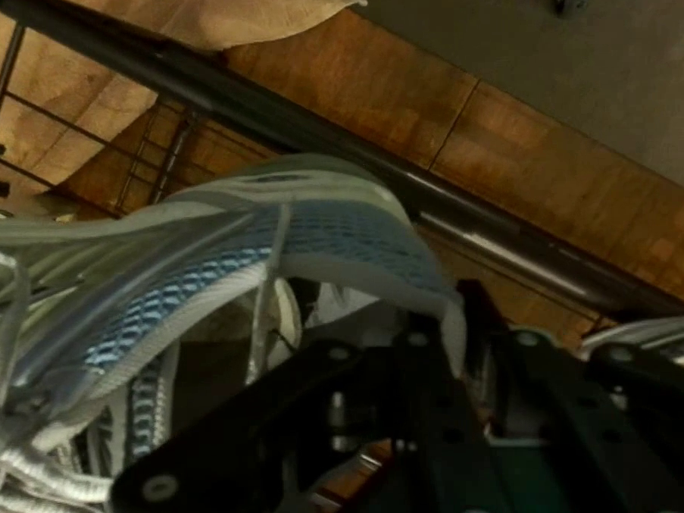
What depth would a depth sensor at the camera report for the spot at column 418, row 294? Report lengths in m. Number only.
0.141
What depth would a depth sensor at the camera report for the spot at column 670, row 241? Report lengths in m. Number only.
0.545
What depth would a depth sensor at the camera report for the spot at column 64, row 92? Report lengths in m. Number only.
0.540
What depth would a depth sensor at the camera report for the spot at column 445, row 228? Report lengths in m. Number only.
0.241
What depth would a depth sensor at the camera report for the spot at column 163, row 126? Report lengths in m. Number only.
0.552
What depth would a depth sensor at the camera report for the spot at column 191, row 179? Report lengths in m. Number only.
0.568
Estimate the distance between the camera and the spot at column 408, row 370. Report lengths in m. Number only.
0.112
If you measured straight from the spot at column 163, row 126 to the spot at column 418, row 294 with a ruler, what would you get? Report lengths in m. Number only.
0.477
